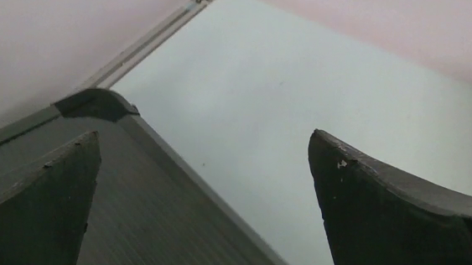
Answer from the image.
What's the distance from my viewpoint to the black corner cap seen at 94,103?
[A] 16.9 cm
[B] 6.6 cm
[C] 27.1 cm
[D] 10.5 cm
C
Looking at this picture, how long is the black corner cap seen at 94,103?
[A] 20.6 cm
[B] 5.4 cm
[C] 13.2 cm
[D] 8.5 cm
B
